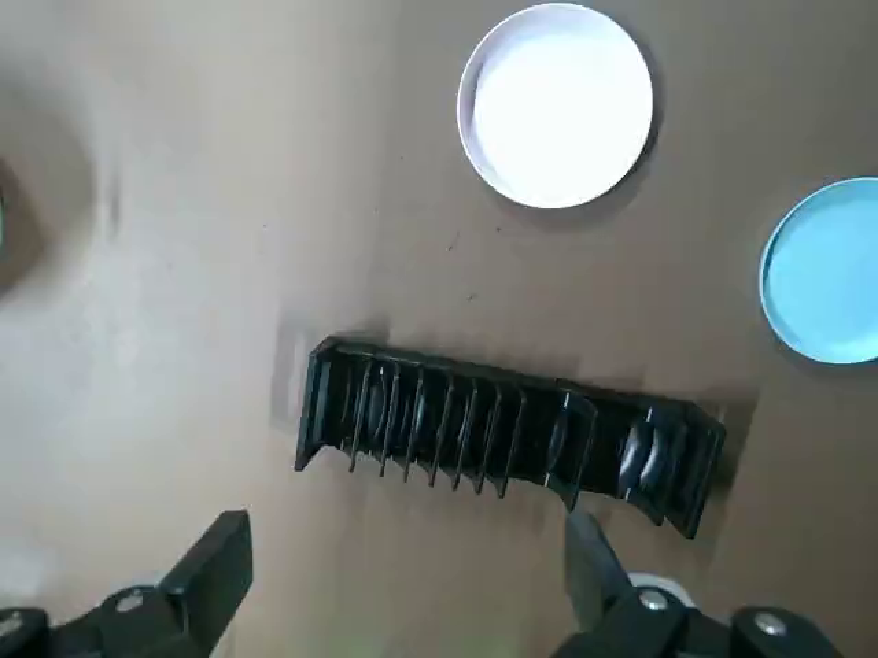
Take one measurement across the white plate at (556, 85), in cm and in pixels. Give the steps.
Real size ≈ 18.7 cm
Edge pixels: (457, 106), (652, 106)
Size in the image = 652 − 457 = 195 px
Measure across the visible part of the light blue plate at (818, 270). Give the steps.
Real size ≈ 17.3 cm
Edge pixels: (819, 191), (819, 359)
Size in the image = 359 − 191 = 168 px
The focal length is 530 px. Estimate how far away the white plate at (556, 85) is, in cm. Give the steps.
Depth = focal length × real size ÷ size in the image = 530 × 18.7 ÷ 195 = 50.8 cm
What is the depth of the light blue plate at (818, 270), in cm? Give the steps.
Depth = focal length × real size ÷ size in the image = 530 × 17.3 ÷ 168 = 54.6 cm
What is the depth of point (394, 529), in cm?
60.5
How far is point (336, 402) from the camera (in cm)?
54.4
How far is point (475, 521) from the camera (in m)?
0.600
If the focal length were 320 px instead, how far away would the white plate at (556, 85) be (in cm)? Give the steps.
Depth = focal length × real size ÷ size in the image = 320 × 18.7 ÷ 195 = 30.7 cm
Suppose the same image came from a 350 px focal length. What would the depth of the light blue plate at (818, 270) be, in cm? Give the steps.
Depth = focal length × real size ÷ size in the image = 350 × 17.3 ÷ 168 = 36.0 cm
